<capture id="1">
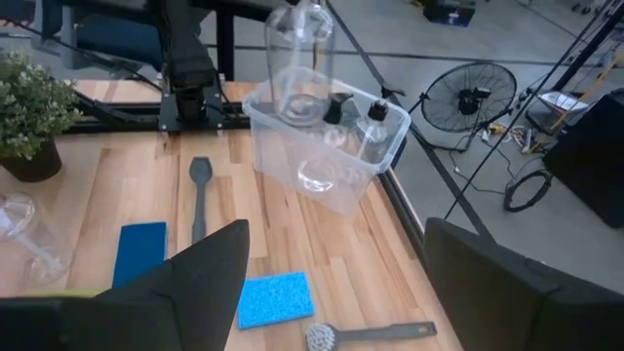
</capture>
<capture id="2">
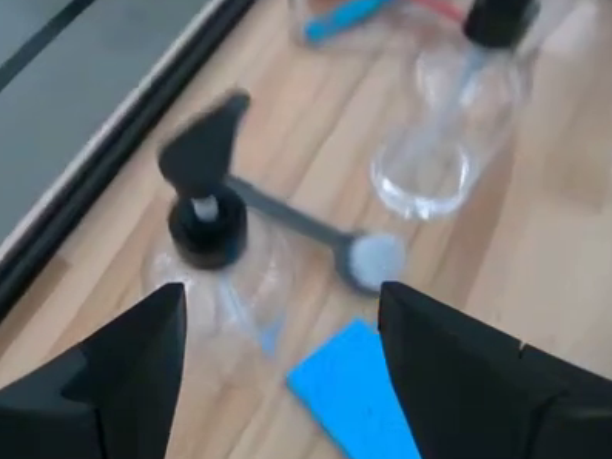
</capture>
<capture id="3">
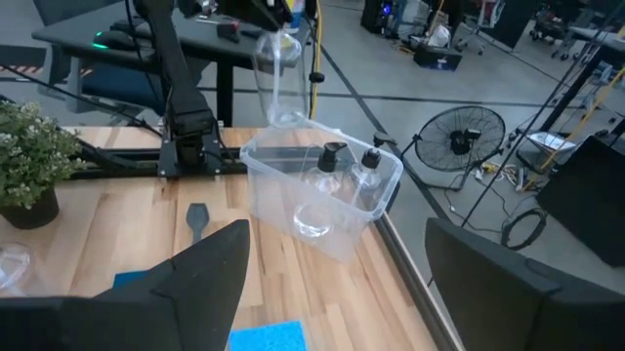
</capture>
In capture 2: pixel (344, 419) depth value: 0.30 metres
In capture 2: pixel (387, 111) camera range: 0.43 metres
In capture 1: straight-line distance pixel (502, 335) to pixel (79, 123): 0.72 metres
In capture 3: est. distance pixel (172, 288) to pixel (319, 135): 0.57 metres
